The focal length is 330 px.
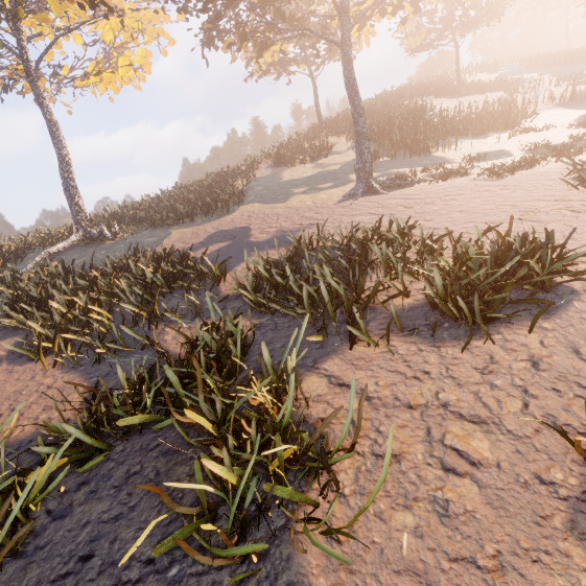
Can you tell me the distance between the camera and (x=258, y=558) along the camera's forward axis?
3.03 m

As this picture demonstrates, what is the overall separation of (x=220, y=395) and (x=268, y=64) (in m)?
31.1

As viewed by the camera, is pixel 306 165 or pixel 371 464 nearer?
pixel 371 464

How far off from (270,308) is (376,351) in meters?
2.61

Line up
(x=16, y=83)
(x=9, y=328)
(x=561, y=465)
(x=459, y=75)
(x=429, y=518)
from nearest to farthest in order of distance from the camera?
1. (x=429, y=518)
2. (x=561, y=465)
3. (x=9, y=328)
4. (x=16, y=83)
5. (x=459, y=75)

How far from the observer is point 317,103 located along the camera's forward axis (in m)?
30.1

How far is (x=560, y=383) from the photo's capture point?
4446mm

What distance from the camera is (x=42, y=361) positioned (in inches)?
269

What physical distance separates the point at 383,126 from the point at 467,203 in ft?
63.4

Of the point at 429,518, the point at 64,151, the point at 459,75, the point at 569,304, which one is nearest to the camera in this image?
the point at 429,518

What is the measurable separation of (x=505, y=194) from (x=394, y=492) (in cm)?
1198

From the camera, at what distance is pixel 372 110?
32.4 m

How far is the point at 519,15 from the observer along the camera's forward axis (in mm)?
52640

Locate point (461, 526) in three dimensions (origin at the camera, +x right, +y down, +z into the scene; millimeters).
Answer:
(1539, 2156, 3134)

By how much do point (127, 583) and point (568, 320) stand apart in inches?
265

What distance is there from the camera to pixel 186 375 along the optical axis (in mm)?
5214

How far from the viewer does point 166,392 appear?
4.22m

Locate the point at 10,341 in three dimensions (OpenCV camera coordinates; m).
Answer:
(-7.56, 1.28, 8.55)

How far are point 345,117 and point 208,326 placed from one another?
31988 mm

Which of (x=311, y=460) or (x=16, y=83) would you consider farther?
(x=16, y=83)

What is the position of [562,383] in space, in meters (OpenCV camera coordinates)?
(3.44, 1.16, 4.45)

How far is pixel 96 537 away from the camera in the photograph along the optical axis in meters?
3.40

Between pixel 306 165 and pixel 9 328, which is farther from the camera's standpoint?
pixel 306 165
